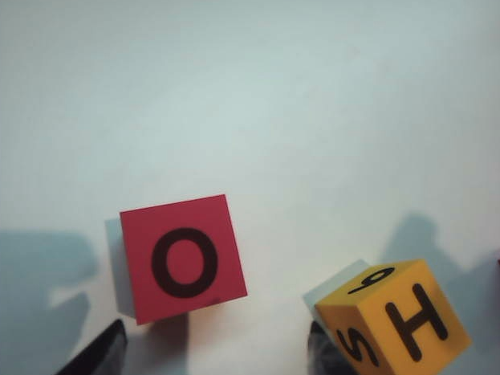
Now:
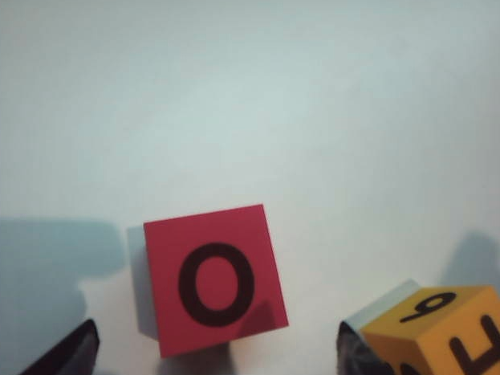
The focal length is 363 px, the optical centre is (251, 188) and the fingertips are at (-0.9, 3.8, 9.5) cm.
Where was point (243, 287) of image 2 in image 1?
[208, 264]
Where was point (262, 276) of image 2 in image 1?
[224, 255]
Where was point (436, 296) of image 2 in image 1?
[379, 271]
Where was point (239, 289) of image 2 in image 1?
[205, 266]
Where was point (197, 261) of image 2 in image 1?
[167, 244]
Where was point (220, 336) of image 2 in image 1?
[189, 305]
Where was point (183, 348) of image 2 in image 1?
[157, 316]
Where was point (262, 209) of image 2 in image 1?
[224, 199]
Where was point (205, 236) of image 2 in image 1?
[174, 222]
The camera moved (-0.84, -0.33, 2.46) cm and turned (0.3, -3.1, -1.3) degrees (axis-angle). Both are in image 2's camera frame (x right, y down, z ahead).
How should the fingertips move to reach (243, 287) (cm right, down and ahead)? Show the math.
Same point in image 1: (208, 264)
Lens distortion: small
Corrected for the turn = (208, 264) rotated by (-0.3, 3.1, 1.3) degrees = (226, 265)
Shift in y = 265 - 287 = -22 px
Pixels from centre = 265 - 188 = 77 px
Depth = (focal length * move down - pixels from centre * move ahead) / shift = (363 * (-0.33) - 77 * 2.46) / (-22) = (-119.79 - 189.42) / (-22) = -309.21 / (-22) = 14.1 cm
Right of the camera = (x - centre x) * depth / focal length = (243 - 251) * 14.1 / 363 = -0.3 cm
Down from the camera = (y - centre y) * depth / focal length = (287 - 188) * 14.1 / 363 = 3.8 cm
From the fingertips = (right, down, depth) - fingertips = (-0.3, 3.8, 14.1) - (-0.9, 3.8, 9.5) = (0.6, 0.0, 4.6) cm
Between the fingers? no
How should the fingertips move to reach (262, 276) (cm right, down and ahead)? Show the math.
Same point in image 1: (224, 255)
Lens distortion: small
Corrected for the turn = (224, 255) rotated by (-0.3, 3.1, 1.3) degrees = (242, 256)
Shift in x = 242 - 262 = -20 px
Pixels from centre = 242 - 251 = -9 px
Depth = (focal length * move right - pixels from centre * move ahead) / shift = (363 * (-0.84) - (-9) * 2.46) / (-20) = (-304.92 - (-22.14)) / (-20) = -282.78 / (-20) = 14.1 cm
Right of the camera = (x - centre x) * depth / focal length = (262 - 251) * 14.1 / 363 = 0.4 cm
Down from the camera = (y - centre y) * depth / focal length = (276 - 188) * 14.1 / 363 = 3.4 cm
From the fingertips = (right, down, depth) - fingertips = (0.4, 3.4, 14.1) - (-0.9, 3.8, 9.5) = (1.3, -0.4, 4.6) cm
Between the fingers? no
